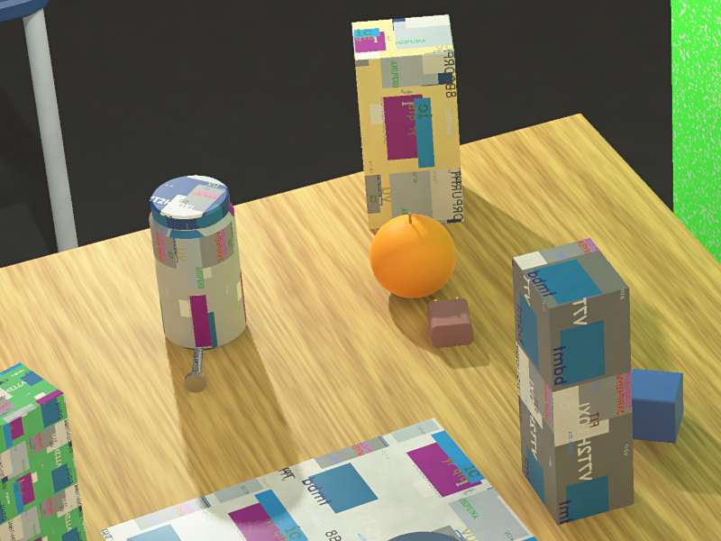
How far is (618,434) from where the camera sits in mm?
2280

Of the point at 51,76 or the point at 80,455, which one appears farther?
the point at 51,76

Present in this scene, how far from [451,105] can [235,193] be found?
1.661 metres

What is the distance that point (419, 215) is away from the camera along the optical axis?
2570 mm

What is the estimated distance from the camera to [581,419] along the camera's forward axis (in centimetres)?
226.0

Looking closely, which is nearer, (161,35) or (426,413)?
(426,413)

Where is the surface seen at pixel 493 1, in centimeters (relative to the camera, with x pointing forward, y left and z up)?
(467.3, -21.1, 42.8)

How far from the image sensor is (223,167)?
169.79 inches

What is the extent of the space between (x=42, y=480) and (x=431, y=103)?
0.583 meters

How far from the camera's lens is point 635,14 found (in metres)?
4.605

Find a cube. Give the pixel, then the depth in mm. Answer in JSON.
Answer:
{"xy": [656, 405], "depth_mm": 2367}

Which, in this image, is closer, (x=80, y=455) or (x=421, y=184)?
(x=80, y=455)

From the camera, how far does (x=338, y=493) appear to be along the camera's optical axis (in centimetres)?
236.1

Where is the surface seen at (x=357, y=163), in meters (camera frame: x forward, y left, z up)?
(4.295, 0.005, 0.156)

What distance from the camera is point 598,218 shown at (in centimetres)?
266.9

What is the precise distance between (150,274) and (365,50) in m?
0.280

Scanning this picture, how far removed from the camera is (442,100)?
2607 mm

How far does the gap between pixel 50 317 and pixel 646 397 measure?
0.556m
